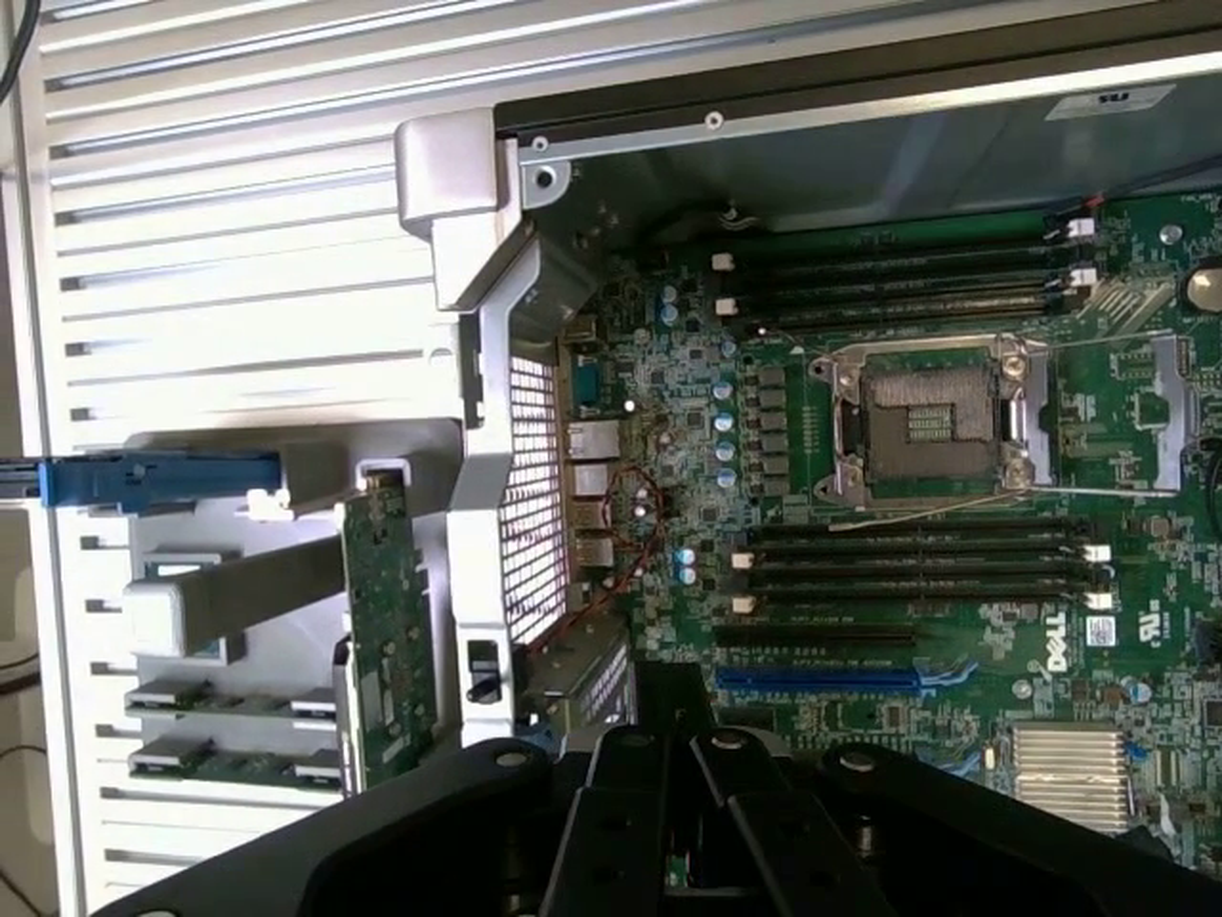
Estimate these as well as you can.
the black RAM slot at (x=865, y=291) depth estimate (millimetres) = 336
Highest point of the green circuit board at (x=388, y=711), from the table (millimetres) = 97
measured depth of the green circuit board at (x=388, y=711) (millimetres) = 345
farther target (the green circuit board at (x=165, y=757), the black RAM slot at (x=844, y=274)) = green circuit board
